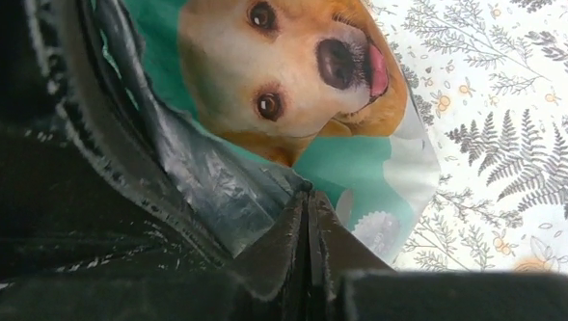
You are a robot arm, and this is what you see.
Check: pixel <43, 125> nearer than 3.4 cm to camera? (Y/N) N
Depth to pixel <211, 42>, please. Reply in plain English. 16.2 cm.
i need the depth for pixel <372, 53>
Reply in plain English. Approximately 18.1 cm.
